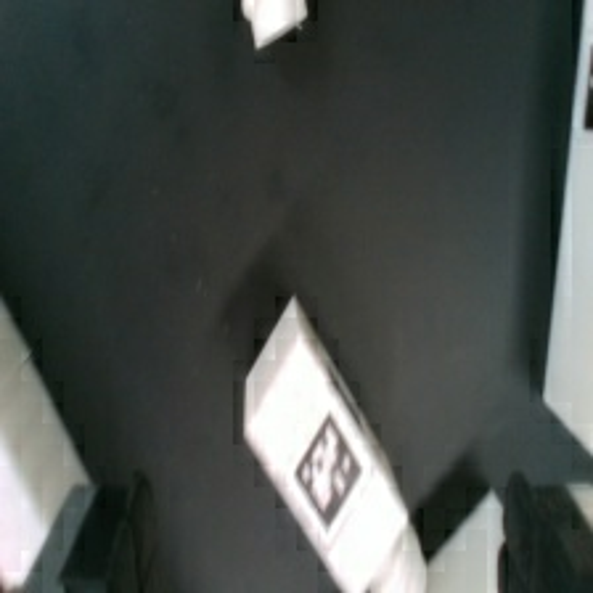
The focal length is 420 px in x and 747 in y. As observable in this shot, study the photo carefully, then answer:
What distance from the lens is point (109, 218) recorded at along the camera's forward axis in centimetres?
17.1

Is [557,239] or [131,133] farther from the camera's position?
[557,239]

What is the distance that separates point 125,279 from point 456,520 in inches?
6.59

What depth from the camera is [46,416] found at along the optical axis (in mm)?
172

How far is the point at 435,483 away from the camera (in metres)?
0.203

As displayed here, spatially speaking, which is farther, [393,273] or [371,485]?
[393,273]

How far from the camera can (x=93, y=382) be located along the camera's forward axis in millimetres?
178

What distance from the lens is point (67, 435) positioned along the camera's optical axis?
18.0cm

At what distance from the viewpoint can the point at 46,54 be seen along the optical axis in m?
0.161

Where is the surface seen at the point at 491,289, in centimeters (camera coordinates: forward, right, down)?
(19.4, 8.8, 0.0)

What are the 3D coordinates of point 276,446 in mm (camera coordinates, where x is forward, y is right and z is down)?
(158, -9, 33)

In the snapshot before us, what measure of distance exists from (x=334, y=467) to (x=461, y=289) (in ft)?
0.257

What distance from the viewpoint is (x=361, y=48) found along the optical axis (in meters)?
0.174

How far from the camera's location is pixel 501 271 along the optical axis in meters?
0.194

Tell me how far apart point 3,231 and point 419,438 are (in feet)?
0.609

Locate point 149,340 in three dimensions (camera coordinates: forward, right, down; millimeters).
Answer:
(178, -64, 12)

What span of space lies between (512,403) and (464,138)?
0.077 meters

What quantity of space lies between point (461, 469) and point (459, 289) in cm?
5.1

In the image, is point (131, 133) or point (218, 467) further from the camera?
point (218, 467)

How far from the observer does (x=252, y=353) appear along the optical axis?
18.4cm

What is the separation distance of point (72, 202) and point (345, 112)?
4.44 inches
